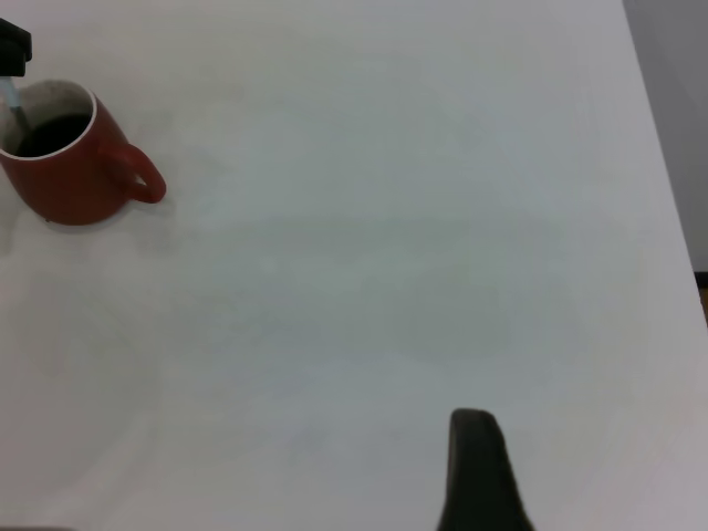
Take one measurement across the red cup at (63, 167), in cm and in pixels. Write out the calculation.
True span ≈ 9.3 cm
Endpoints: (24, 201), (115, 124)
Span in pixels = √((115 - 24)² + (201 - 124)²) = 119 px
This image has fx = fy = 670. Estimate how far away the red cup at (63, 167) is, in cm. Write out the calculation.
Distance from the camera = focal length × true span / span in pixels = 670 × 9.3 / 119 = 52.4 cm
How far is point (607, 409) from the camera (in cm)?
47.9
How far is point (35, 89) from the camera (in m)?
0.535
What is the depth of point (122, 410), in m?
0.475
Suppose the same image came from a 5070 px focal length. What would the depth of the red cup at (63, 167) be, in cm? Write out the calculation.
Distance from the camera = focal length × true span / span in pixels = 5070 × 9.3 / 119 = 396.2 cm
